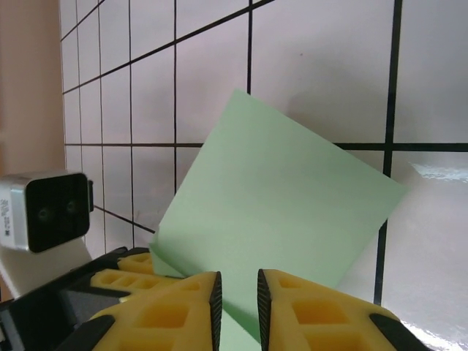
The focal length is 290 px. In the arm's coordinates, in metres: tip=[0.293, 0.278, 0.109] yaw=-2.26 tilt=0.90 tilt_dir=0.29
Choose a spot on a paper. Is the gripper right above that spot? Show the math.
Paper: pixel (270, 197)
Spot straight below the gripper: (340, 246)
Gap right in the image ≈ -0.026 m
Gap up in the image ≈ 0.025 m
Image right, in the arm's axes = (cos(yaw), sin(yaw)) = (cos(-2.26), sin(-2.26)) = (-0.636, -0.772)
Image up, in the arm's axes = (-sin(yaw), cos(yaw)) = (0.772, -0.636)
Move = gap right · image right + gap up · image up = -0.026 · (-0.636, -0.772) + 0.025 · (0.772, -0.636) = (0.036, 0.004) m
New position = tip + move = (0.293, 0.278) + (0.036, 0.004) = (0.329, 0.282) m
Length of the move = √(0.036² + 0.004²) = 0.036 m
Lined up (within 0.02 m)? 0.036 ≥ 0.02, so no
